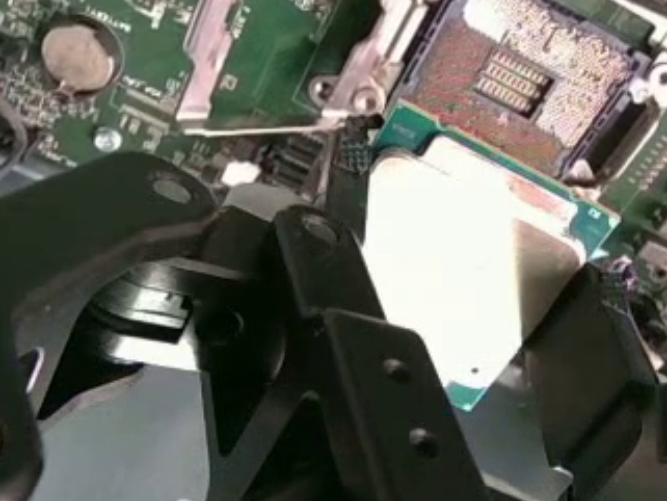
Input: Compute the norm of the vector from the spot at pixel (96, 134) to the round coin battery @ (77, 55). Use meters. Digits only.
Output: 0.027
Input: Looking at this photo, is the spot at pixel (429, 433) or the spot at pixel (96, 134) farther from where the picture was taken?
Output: spot at pixel (96, 134)
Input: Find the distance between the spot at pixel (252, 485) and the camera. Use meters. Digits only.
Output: 0.102
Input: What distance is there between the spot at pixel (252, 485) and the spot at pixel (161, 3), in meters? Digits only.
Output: 0.169
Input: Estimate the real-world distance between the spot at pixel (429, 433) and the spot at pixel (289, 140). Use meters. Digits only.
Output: 0.174
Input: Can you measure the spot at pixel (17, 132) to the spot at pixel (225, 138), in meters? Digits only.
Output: 0.059
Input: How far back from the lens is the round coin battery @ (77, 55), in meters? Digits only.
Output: 0.240
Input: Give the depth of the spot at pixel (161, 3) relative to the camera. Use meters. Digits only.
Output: 0.235
